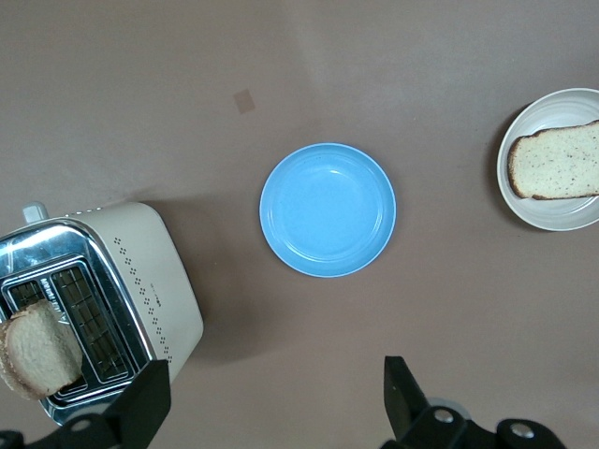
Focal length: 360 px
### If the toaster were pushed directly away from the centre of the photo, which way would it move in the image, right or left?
left

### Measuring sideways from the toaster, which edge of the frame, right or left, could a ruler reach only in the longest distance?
right

